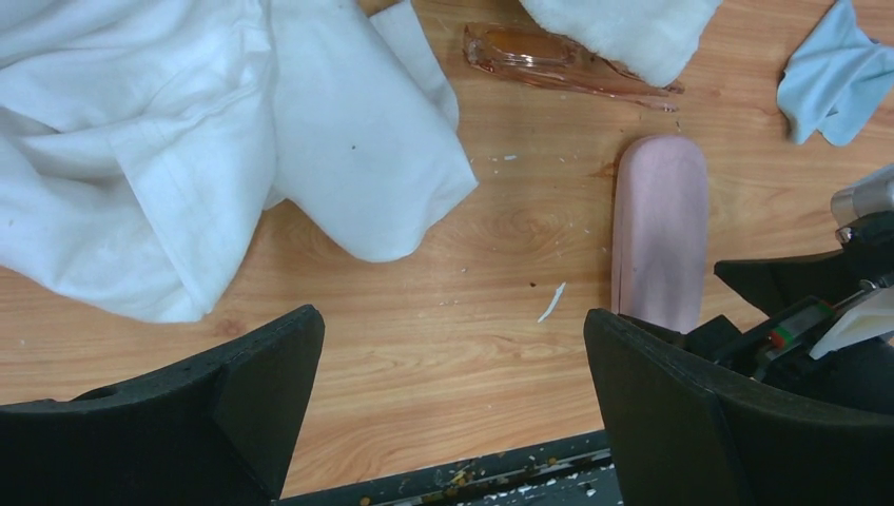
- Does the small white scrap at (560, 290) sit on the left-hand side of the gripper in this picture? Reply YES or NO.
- NO
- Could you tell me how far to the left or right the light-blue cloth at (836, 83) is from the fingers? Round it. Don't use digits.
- twelve inches right
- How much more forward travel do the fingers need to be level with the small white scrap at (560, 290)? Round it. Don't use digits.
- four inches
